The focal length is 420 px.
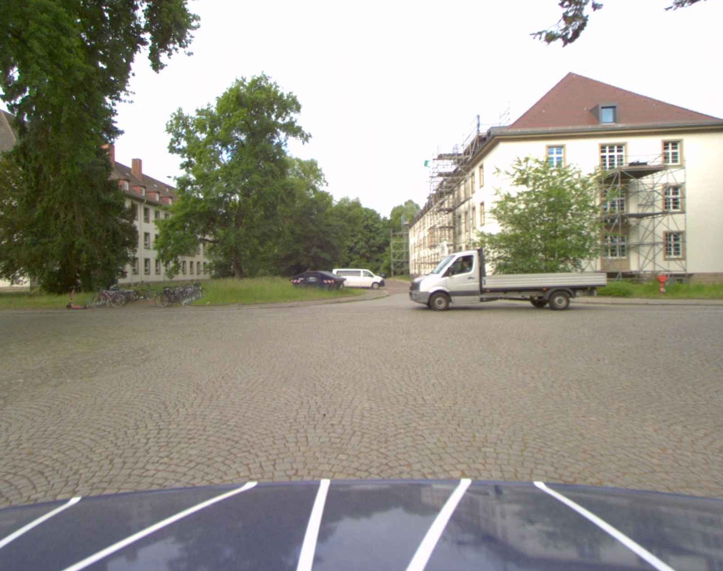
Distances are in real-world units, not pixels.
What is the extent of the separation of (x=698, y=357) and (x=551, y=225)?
1989 centimetres

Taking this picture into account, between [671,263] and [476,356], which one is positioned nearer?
[476,356]

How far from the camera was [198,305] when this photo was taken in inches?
833

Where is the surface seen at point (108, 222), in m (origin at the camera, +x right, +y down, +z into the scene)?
(-17.27, -4.26, 26.60)

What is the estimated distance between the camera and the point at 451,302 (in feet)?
52.1

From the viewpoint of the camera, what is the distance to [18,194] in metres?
25.7

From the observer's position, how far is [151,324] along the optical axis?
45.8 ft

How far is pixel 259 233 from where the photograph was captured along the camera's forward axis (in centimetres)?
4049

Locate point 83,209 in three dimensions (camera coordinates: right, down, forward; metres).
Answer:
(-17.67, -4.77, 24.66)

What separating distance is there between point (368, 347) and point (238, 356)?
2824 mm

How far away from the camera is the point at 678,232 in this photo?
110 ft

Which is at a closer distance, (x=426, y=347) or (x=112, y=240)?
(x=426, y=347)

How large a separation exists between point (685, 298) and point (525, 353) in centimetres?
1762

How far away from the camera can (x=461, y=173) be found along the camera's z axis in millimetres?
44764

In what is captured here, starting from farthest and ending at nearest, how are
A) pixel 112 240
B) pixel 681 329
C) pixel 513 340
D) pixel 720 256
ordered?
pixel 720 256 > pixel 112 240 > pixel 681 329 > pixel 513 340

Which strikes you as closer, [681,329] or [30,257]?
[681,329]

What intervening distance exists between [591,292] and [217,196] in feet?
101

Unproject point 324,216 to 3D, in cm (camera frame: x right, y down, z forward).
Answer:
(-659, -1138, 6805)

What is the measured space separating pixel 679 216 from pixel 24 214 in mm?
45174

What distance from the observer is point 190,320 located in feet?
49.3

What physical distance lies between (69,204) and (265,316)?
18.7 metres

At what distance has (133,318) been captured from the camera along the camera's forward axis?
632 inches

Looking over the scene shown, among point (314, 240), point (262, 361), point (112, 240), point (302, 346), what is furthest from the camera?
point (314, 240)
